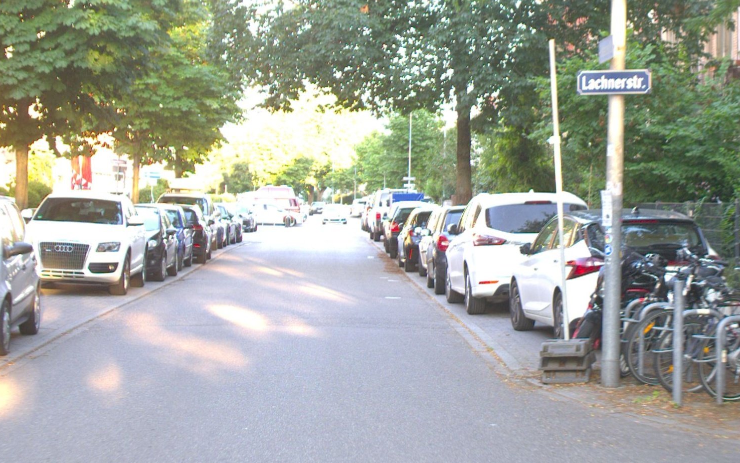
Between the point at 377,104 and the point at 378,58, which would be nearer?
the point at 378,58

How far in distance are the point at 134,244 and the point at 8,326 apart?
36.7 feet

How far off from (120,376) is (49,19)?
54.6 ft

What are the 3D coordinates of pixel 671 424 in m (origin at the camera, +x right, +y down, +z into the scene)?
(2.21, 1.40, 12.61)

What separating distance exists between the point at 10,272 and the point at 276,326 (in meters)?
4.38

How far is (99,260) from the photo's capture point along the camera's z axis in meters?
27.4

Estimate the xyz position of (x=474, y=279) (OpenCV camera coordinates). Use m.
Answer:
(1.49, 0.68, 24.54)

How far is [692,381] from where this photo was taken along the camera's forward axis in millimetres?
13271

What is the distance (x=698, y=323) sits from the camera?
13729mm

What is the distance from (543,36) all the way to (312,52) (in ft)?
17.8

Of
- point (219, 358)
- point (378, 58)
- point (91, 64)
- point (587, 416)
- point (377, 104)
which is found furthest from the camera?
point (377, 104)

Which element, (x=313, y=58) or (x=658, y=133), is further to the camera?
(x=313, y=58)

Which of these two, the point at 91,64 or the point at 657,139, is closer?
the point at 91,64

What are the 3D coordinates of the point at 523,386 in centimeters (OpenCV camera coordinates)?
(133, 134, 1492)

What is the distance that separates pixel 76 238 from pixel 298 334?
363 inches

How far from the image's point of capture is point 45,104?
105 ft

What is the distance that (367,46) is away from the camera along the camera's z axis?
39.2 meters

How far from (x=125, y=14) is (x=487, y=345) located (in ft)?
44.5

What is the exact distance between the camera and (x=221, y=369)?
15638 millimetres

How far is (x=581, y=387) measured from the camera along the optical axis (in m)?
14.8

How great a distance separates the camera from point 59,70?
2928 centimetres

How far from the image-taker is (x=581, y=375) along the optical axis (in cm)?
1492

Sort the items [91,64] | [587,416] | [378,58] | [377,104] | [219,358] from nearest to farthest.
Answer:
[587,416], [219,358], [91,64], [378,58], [377,104]
